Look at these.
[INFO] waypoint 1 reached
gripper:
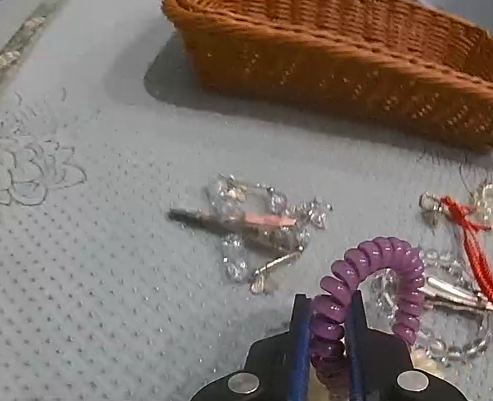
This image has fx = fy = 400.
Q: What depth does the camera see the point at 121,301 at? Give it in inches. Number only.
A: 5.7
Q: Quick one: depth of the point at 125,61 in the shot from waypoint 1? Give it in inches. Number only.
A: 11.2
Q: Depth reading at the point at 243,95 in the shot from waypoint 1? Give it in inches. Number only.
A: 10.2
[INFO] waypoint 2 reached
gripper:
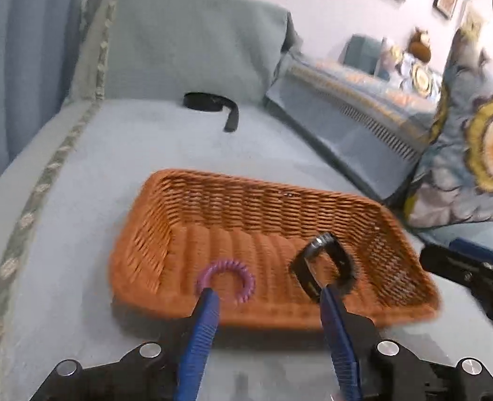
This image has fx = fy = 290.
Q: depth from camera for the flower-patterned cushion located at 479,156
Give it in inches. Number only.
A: 14.8
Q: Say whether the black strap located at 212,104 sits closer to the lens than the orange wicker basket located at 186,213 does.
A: no
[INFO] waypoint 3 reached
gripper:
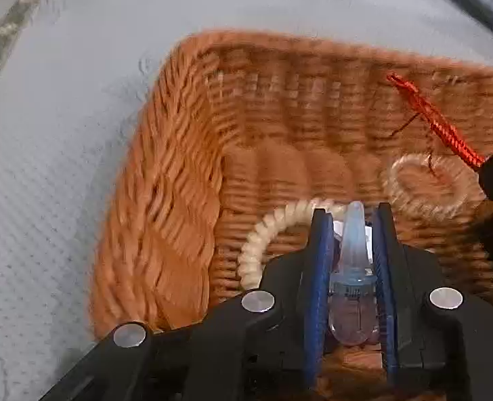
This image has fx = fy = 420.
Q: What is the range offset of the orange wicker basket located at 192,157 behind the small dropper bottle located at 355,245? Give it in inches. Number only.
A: 3.1
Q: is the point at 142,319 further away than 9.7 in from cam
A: no
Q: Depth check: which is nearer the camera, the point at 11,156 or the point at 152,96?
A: point at 152,96
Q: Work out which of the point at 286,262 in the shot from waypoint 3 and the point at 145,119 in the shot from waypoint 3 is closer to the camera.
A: point at 286,262 in the shot from waypoint 3
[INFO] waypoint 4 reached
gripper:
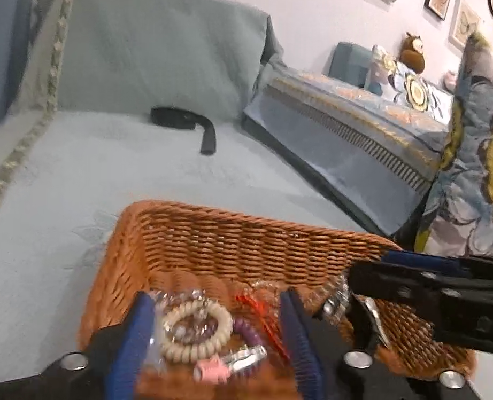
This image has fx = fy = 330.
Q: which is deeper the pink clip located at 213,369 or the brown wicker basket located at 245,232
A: brown wicker basket
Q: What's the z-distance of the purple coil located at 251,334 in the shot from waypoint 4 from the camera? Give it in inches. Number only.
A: 9.0
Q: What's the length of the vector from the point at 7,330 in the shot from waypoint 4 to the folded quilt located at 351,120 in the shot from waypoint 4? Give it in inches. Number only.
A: 28.5
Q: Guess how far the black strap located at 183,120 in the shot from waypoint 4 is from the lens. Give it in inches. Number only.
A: 36.0
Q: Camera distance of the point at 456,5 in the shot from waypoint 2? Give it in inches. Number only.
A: 47.5
